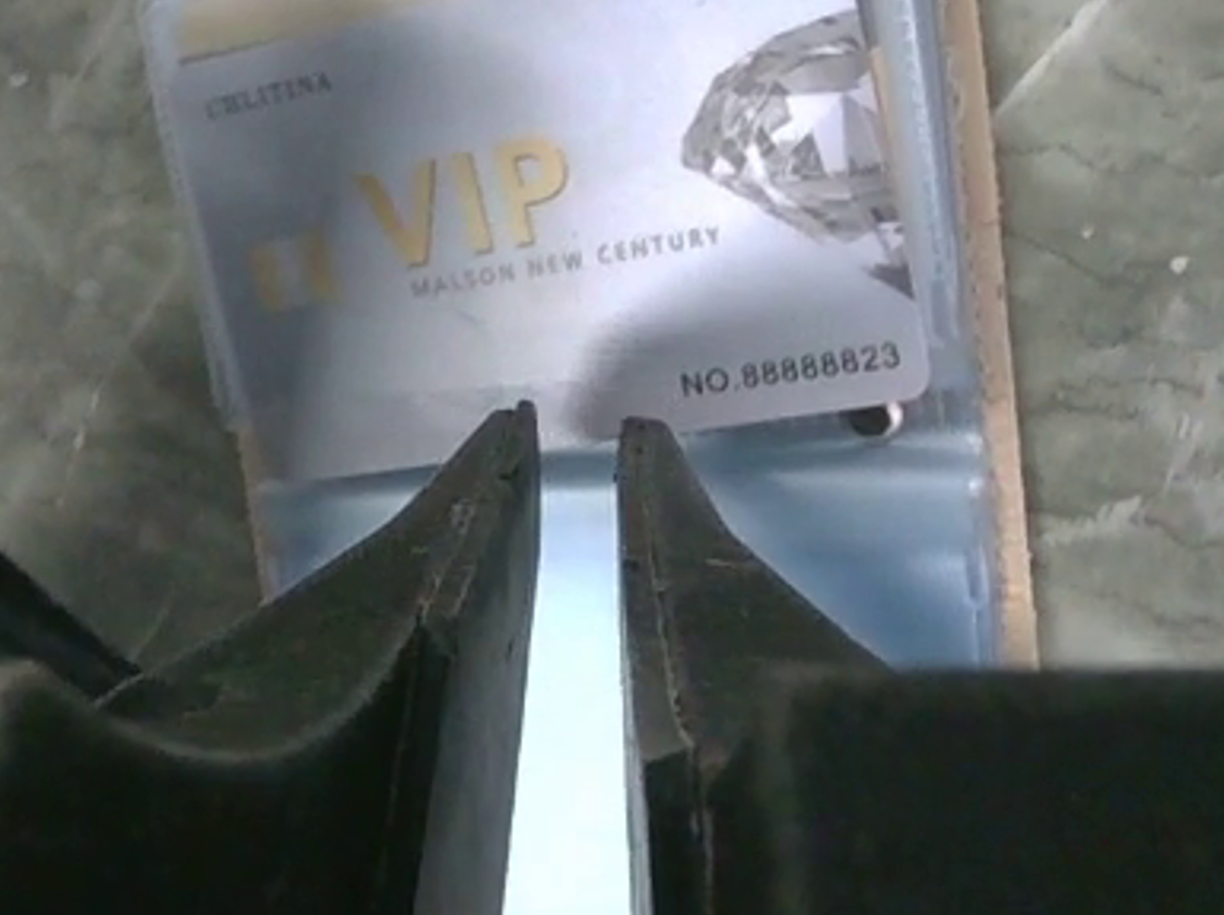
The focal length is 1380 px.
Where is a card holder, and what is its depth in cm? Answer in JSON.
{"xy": [557, 23], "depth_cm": 15.5}
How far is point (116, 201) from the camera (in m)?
0.20
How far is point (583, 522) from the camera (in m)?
0.17
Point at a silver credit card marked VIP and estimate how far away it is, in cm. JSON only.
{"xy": [538, 182], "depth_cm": 15.9}
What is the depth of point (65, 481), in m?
0.21
